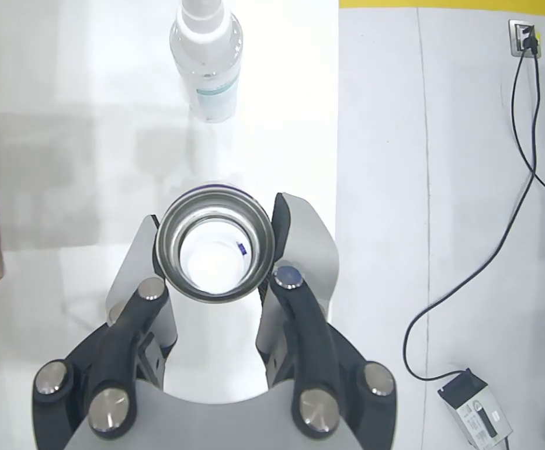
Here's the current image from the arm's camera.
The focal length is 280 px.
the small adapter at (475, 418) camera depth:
37.3 in.
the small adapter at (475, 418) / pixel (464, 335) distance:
9.7 in.
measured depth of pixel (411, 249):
36.0 in.
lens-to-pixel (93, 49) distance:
8.0 in.
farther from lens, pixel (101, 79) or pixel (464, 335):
Pixel (464, 335).
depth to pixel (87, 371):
2.6 in.
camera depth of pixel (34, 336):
9.0 in.
